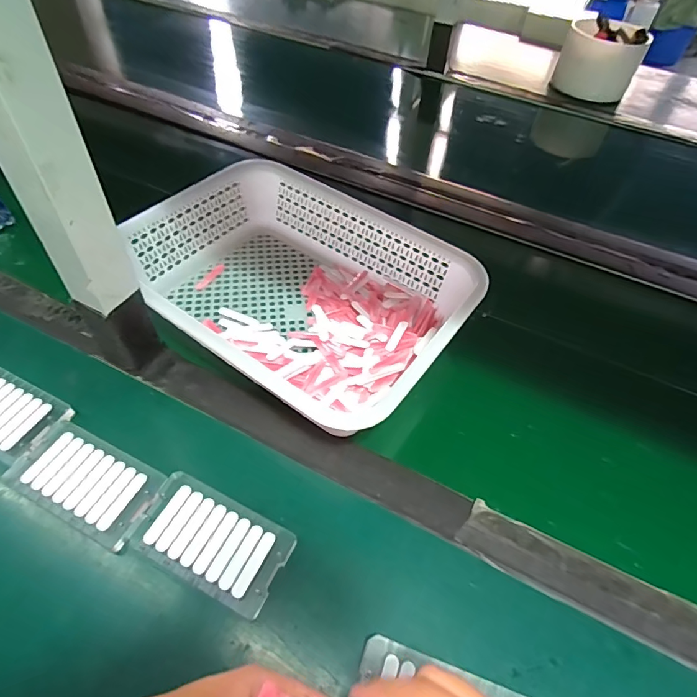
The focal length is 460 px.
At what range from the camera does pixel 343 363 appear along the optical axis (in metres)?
0.481

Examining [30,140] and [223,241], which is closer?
[30,140]

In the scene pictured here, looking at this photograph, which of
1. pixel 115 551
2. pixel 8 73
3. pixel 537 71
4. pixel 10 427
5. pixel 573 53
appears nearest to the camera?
pixel 8 73

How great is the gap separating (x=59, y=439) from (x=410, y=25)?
1.586m

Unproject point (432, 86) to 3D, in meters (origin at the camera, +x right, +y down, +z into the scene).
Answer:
(0.199, -0.624, 1.087)

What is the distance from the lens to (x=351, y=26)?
1.469 meters

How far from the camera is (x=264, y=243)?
2.050 ft

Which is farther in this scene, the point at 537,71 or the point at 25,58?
the point at 537,71

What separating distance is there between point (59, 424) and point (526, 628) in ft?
1.413

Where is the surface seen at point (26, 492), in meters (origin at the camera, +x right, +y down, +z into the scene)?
(-0.269, 0.121, 0.382)

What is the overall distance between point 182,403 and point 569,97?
3.430ft

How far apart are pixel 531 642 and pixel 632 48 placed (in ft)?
3.609

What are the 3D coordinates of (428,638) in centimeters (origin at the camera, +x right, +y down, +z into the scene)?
(6.1, 22.1, 34.8)

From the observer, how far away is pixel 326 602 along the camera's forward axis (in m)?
0.358

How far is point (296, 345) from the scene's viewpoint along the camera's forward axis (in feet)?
1.672

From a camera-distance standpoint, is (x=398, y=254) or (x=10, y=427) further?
(x=398, y=254)

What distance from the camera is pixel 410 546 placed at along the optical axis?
15.13 inches

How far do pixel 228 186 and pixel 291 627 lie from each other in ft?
1.629

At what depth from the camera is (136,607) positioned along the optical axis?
0.341 metres

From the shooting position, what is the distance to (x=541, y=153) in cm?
110.3

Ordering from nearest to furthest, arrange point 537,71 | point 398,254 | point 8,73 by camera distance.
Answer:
point 8,73 < point 398,254 < point 537,71

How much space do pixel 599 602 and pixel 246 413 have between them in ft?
1.130

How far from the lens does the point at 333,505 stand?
39.7 centimetres
